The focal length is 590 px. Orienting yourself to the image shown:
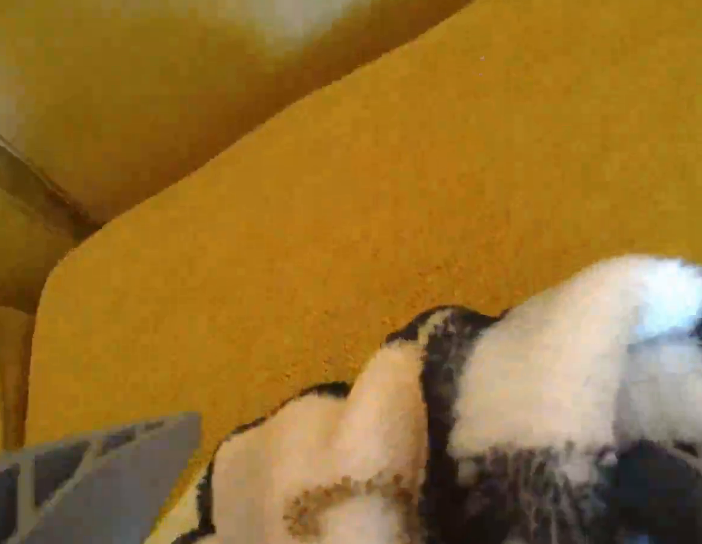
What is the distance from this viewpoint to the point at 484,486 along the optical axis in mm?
82

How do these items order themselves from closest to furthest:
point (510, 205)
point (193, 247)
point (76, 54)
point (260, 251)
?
point (510, 205)
point (260, 251)
point (193, 247)
point (76, 54)

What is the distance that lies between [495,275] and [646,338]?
105 millimetres

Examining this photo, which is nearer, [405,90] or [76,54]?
[405,90]

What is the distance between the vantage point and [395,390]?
0.099m

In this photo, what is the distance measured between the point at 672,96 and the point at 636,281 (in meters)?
0.126

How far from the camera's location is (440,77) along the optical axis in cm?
24.5

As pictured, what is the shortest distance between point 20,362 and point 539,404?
0.397 m

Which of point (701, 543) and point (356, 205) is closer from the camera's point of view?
point (701, 543)

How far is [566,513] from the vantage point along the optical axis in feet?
0.245

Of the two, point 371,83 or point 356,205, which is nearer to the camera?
point 356,205

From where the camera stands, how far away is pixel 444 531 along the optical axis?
0.083m

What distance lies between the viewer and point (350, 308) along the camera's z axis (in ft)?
0.741

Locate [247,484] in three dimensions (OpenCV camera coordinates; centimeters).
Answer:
(-1.9, 3.9, 10.7)

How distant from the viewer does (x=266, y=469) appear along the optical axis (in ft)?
0.341

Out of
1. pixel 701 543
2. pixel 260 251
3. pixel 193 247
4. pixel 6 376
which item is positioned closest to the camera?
pixel 701 543

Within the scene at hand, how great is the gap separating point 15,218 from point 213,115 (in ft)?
0.695

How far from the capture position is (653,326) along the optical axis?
0.289 ft

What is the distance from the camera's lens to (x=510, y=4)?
239 millimetres

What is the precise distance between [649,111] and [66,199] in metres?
0.426

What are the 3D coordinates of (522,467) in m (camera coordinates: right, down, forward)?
(0.024, 0.028, 0.080)

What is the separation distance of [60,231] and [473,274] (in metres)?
0.392

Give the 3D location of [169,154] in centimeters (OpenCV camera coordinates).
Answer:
(-12.1, -7.7, 38.7)
